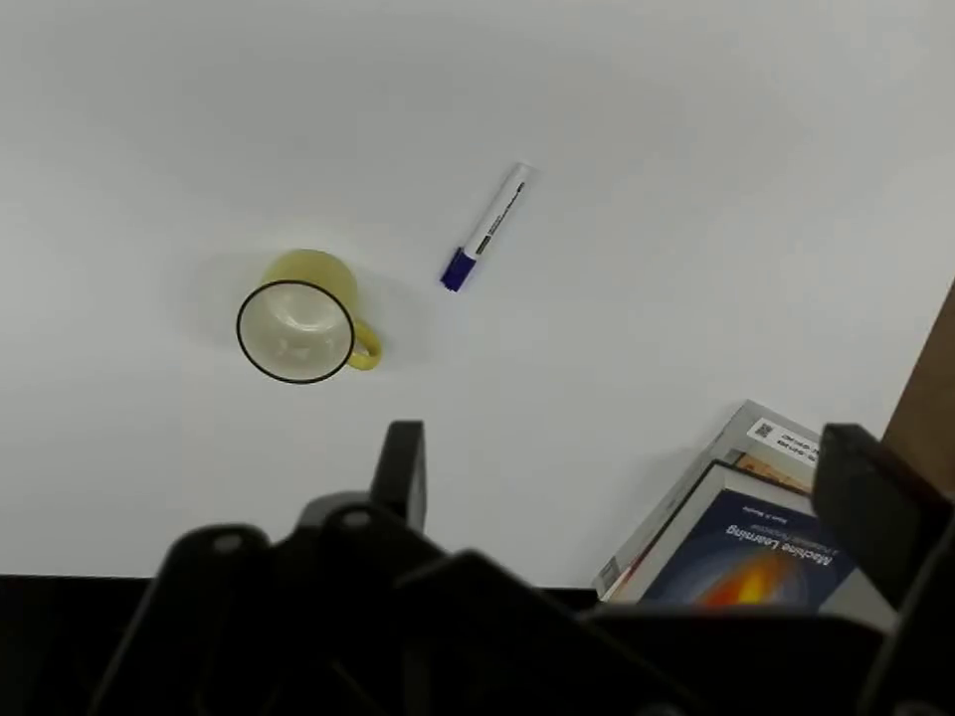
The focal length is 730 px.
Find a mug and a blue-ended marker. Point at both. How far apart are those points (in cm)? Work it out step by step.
Mug: at (300, 326), depth ≈ 67.9 cm
Blue-ended marker: at (469, 255), depth ≈ 65.9 cm
Offset in the image plane ≈ 16.9 cm
Depth offset = 67.9 − 65.9 = 2.0 cm
Total distance = √(offset in the image plane² + depth offset²) = √(16.9² + 2.0²) = 17.0 cm
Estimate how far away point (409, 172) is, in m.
0.63
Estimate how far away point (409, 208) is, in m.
0.64
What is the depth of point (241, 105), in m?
0.59
